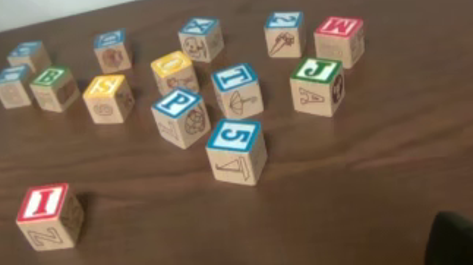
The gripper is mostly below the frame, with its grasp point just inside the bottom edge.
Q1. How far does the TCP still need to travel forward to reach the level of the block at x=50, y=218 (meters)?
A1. Around 0.160 meters

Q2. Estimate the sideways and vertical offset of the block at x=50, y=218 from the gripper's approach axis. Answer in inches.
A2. 3.1 inches left and 4.8 inches down

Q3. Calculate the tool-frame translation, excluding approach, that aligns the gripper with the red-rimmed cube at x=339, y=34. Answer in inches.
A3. 5.0 inches right and 1.8 inches down

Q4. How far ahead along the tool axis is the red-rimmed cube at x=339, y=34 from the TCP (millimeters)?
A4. Around 290 millimeters

